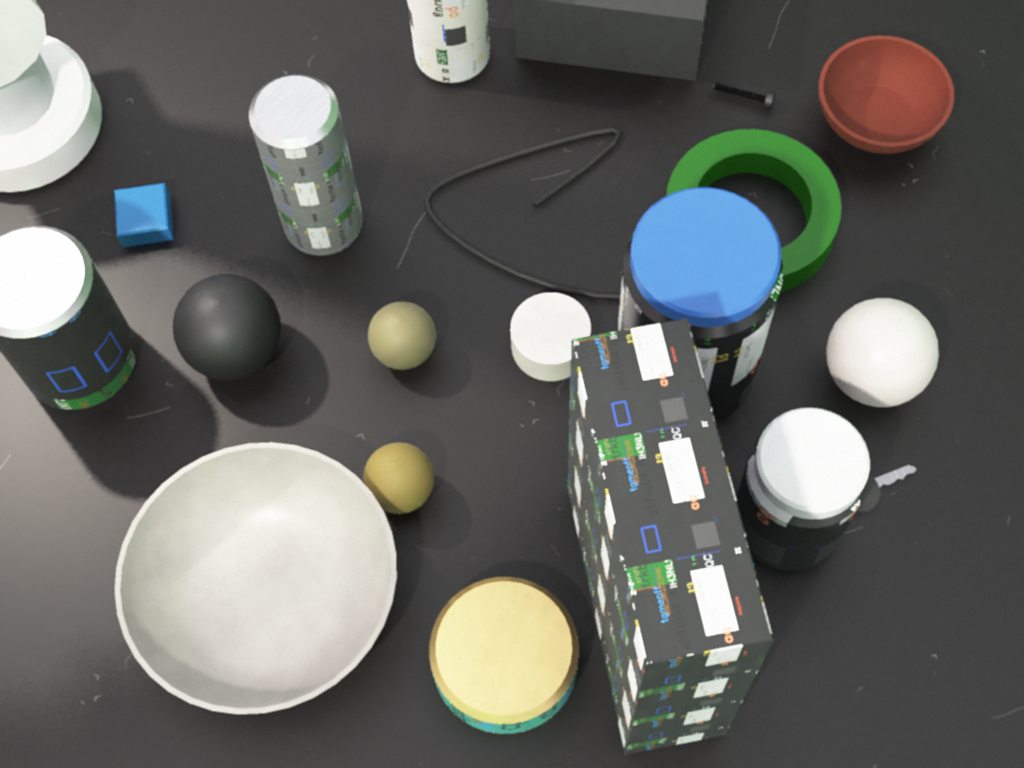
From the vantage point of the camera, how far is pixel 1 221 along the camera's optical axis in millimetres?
1016

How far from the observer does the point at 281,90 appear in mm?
892

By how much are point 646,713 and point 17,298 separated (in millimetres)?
426

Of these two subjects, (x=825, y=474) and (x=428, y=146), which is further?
(x=428, y=146)

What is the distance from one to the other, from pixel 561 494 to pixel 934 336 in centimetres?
24.5

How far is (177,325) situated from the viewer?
0.920m

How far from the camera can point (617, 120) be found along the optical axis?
40.84 inches

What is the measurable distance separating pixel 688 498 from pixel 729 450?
23.9 centimetres

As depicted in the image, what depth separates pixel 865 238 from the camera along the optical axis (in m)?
0.994

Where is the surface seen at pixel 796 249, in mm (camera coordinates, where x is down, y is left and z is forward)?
(-86, -182, 964)

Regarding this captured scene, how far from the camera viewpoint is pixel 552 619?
0.855m

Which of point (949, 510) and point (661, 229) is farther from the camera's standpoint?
point (949, 510)

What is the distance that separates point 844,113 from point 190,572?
53.2 centimetres

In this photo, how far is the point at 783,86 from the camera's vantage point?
1.046m

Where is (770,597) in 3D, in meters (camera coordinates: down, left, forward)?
(0.127, -0.154, 0.893)

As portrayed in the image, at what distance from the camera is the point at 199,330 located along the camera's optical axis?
909 mm

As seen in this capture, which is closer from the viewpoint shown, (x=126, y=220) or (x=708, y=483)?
(x=708, y=483)

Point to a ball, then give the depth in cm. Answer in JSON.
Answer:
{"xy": [399, 477], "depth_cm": 88.7}

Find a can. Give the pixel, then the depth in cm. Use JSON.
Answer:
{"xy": [61, 320], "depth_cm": 86.1}
